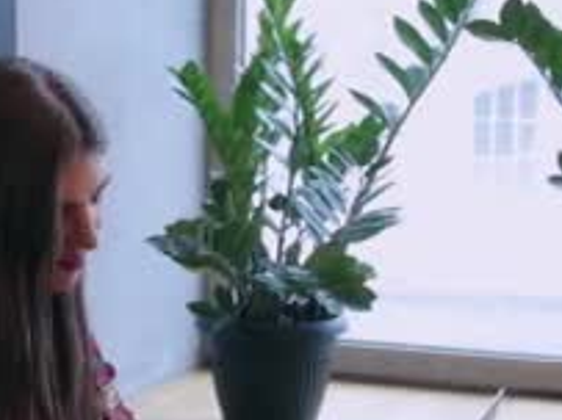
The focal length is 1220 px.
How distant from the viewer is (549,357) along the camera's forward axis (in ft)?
7.40

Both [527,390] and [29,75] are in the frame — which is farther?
[527,390]

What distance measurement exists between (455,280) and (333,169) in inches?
20.6

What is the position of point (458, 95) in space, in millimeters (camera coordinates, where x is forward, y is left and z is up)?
(2270, -312, 204)

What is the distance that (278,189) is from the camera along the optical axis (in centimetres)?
211

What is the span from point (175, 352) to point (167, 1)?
0.65 metres

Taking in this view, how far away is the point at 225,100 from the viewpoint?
2.43 meters

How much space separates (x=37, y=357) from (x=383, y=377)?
118 cm

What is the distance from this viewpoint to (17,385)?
124cm

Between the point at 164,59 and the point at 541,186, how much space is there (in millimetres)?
706

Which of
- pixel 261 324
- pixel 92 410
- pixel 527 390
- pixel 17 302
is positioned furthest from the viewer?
pixel 527 390

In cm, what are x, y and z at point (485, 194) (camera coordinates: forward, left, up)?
(228, -36, 3)

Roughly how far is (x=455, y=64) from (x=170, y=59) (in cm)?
51

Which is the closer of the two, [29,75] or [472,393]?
[29,75]

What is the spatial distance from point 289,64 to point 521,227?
60cm

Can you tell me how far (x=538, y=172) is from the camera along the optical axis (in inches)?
88.8

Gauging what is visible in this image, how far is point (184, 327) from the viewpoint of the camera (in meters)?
2.35

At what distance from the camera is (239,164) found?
189 cm

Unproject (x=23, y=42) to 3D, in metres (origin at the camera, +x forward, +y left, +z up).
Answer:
(1.76, 0.37, 0.24)

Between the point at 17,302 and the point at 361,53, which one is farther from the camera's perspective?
the point at 361,53

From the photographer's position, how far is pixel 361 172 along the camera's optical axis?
1.94 m

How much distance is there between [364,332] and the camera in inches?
93.9

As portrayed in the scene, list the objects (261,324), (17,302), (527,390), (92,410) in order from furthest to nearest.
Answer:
(527,390)
(261,324)
(92,410)
(17,302)
